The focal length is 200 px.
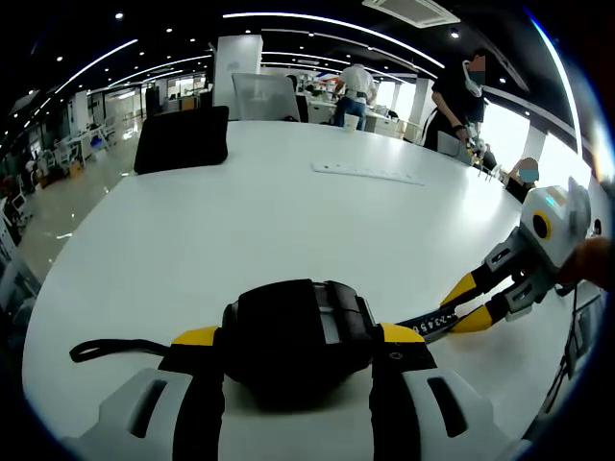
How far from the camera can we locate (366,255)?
233 millimetres

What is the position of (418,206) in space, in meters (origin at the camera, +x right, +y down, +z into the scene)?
(0.231, -0.053, 0.359)

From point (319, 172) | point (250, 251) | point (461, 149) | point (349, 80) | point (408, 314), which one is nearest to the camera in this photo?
point (408, 314)

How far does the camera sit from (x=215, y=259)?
0.20 meters

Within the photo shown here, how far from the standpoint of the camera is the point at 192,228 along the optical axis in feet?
0.76

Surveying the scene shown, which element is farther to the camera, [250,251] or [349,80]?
[349,80]

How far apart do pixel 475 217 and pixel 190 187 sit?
0.65 m

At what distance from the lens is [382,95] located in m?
5.11

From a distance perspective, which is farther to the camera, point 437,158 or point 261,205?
point 437,158

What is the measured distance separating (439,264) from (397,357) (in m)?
0.22

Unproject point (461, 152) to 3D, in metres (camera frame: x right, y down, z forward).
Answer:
(1.132, -0.575, 1.033)

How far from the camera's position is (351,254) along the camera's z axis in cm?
23.2

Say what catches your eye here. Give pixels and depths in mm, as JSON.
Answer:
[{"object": "tape measure", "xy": [297, 332], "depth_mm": 72}]

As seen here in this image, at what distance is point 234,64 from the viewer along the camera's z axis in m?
2.60

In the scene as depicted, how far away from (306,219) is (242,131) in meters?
0.56

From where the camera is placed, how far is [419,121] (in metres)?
4.35

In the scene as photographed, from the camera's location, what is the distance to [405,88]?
14.537ft

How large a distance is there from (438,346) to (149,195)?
46.8cm
